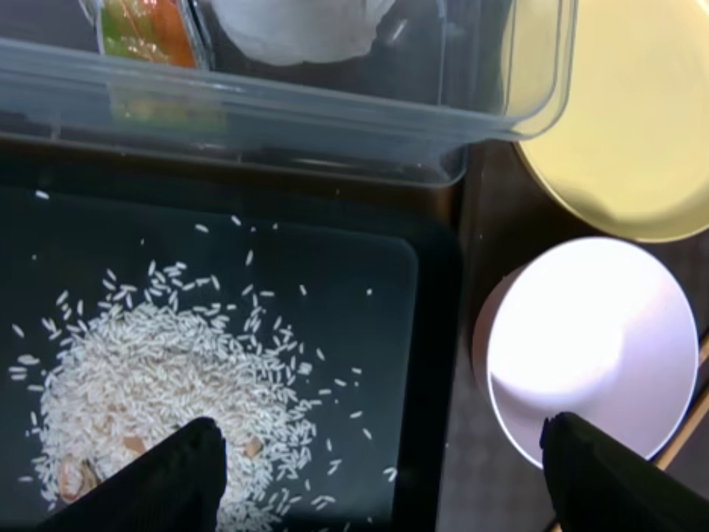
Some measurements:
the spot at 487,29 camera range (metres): 0.269
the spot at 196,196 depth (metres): 0.243
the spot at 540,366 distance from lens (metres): 0.277
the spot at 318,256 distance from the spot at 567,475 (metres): 0.188
